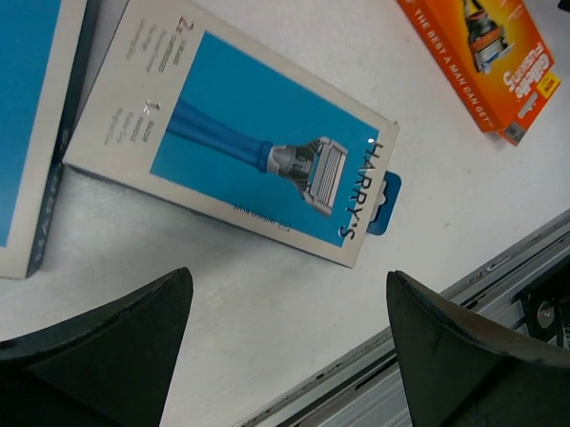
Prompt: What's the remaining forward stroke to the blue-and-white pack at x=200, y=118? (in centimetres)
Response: 11 cm.

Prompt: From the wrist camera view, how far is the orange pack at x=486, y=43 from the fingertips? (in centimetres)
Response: 30 cm.

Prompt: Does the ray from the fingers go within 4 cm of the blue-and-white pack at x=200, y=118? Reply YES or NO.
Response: NO.

